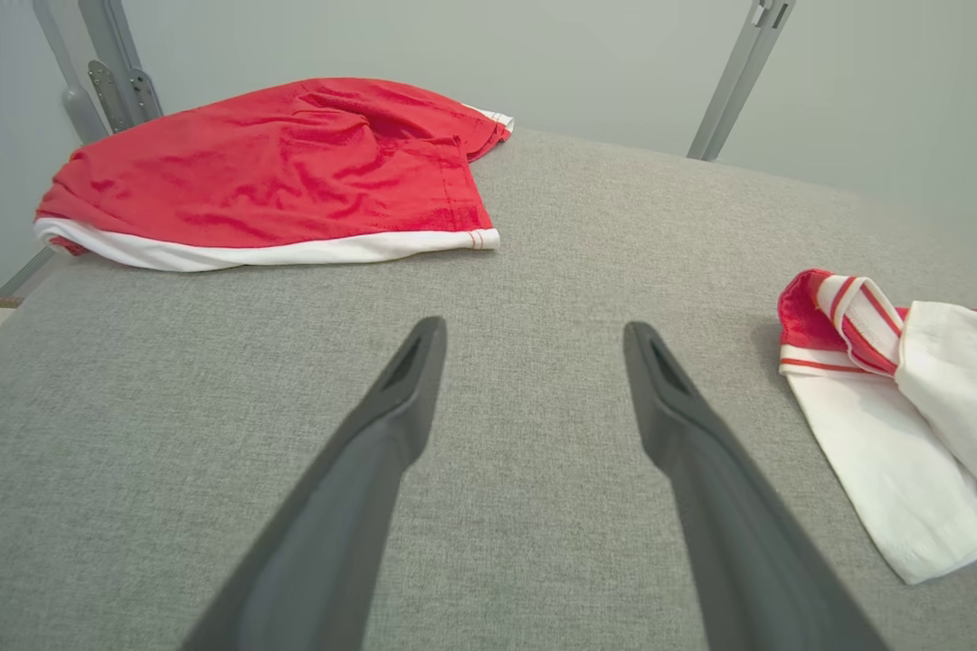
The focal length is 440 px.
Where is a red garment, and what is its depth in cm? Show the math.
Pixel: (271, 172)
Endpoints: (50, 186), (468, 164)
Apparent span = sqrt((468 - 50)^2 + (186 - 164)^2) = 419 px
Actual span: about 28.1 cm
Depth = focal length * actual span / apparent span = 440 * 28.1 / 419 = 29.5 cm
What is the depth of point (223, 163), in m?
0.299
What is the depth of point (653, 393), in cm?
8.1
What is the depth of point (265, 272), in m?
0.261
